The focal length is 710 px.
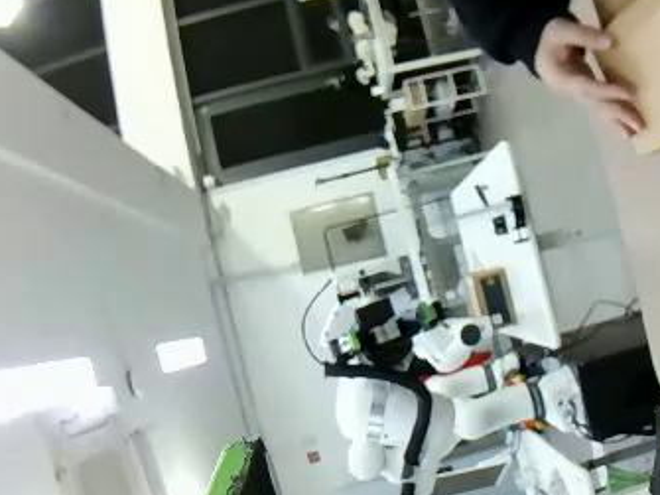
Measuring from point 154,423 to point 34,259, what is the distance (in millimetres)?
1081

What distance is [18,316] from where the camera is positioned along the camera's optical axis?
2.42 metres

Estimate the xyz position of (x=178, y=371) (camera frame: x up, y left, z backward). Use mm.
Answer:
(-686, 862, -3946)

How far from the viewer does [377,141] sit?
17.942ft

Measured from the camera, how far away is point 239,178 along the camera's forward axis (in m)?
5.48

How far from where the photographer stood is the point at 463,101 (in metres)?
4.91

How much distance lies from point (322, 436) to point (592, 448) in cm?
350.2

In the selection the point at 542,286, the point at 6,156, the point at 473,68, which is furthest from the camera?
the point at 473,68

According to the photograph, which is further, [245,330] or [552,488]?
[245,330]

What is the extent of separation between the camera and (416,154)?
501.9 centimetres

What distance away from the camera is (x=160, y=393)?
3.56 meters

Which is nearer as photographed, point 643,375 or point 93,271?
point 643,375

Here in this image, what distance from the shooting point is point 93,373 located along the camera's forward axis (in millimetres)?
2863

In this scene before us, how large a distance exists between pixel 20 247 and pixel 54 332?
1.145 ft

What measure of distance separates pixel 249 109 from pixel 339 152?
2.565 feet

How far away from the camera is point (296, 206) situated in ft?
17.82

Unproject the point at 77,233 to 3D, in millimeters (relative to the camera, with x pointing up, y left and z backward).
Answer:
(68, 1154, -3152)

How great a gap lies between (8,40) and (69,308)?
3171mm

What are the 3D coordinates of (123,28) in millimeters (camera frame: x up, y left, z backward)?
(1619, 1571, -5071)

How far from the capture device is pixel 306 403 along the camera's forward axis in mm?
5278

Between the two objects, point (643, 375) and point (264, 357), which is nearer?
point (643, 375)

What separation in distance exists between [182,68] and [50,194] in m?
2.68

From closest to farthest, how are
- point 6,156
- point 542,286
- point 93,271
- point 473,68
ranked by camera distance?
point 542,286 → point 6,156 → point 93,271 → point 473,68
